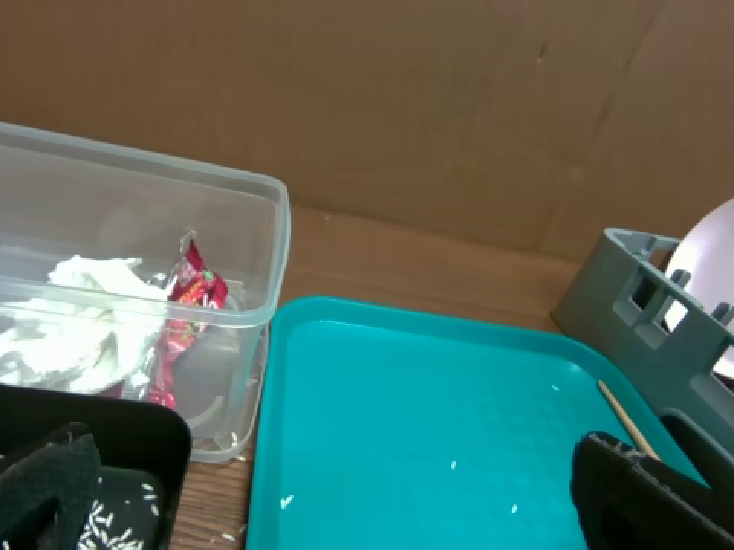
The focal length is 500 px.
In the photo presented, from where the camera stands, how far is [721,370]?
14.87 inches

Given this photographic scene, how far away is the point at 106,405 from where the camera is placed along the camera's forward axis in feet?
0.770

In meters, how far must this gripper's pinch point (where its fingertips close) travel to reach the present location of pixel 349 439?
0.230

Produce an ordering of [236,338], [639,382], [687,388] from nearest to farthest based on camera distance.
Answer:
[236,338], [687,388], [639,382]

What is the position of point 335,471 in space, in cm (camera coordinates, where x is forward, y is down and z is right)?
(29.0, 11.5, -1.9)

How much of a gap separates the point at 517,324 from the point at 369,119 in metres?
0.277

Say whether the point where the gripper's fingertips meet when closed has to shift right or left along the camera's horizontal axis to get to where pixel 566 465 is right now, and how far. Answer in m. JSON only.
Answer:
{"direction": "right", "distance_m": 0.142}

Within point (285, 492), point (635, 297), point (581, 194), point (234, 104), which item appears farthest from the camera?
point (581, 194)

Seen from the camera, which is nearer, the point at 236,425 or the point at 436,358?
the point at 236,425

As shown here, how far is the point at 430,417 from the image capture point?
35.0 centimetres

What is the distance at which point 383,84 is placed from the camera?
0.549 metres

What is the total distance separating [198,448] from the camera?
270 mm

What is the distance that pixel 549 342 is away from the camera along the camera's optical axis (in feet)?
1.491

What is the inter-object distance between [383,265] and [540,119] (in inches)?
9.87

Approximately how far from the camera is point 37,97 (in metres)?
0.539

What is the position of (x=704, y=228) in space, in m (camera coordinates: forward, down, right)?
(0.464, -0.042, 0.304)

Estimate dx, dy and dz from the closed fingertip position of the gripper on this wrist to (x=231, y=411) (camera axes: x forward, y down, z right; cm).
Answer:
(17.6, 4.2, -6.8)

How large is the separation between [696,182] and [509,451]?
48.2 cm

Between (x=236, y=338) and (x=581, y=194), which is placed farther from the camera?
(x=581, y=194)

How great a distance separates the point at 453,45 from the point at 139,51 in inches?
13.24

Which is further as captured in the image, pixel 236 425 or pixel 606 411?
pixel 606 411

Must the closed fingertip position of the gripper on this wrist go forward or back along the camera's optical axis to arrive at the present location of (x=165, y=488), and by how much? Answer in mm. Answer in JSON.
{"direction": "forward", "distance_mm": 153}

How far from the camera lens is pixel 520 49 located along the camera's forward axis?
538 millimetres

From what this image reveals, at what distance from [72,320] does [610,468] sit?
0.271 m

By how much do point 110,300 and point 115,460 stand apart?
0.302ft

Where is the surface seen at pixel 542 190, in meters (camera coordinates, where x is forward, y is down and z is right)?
(0.622, -0.104, 0.214)

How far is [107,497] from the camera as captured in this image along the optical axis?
0.237 m
